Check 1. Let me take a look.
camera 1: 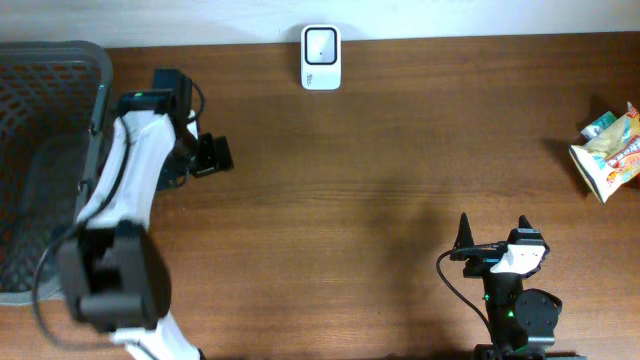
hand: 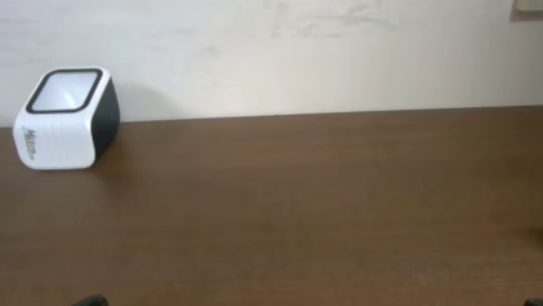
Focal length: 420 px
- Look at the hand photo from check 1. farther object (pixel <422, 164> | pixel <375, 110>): pixel <375, 110>
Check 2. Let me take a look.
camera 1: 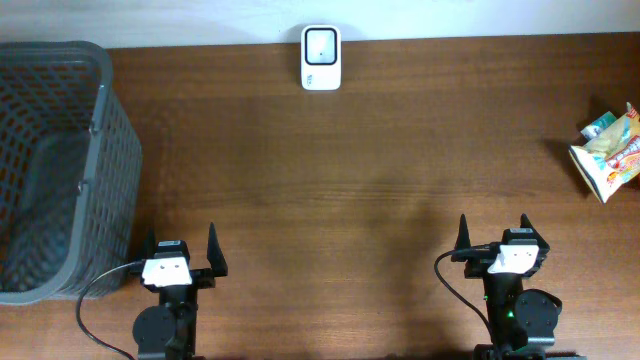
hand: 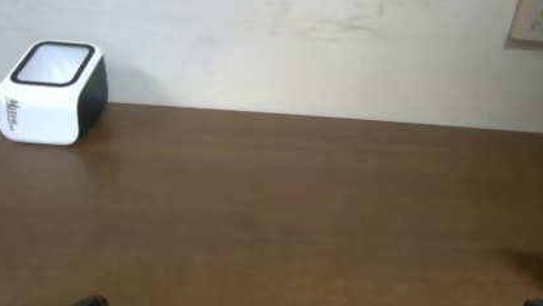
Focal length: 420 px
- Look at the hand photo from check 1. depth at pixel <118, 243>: 0.392 m
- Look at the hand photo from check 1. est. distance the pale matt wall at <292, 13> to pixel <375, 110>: 0.188 m
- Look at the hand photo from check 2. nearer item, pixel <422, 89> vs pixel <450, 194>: pixel <450, 194>
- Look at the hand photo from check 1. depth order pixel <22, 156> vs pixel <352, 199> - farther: pixel <22, 156>
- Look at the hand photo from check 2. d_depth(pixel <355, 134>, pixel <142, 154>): 0.076 m
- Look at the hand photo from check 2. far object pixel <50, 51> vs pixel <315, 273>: pixel <50, 51>
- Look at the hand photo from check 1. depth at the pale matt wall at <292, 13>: 0.564 m
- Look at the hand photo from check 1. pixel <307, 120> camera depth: 0.609 m
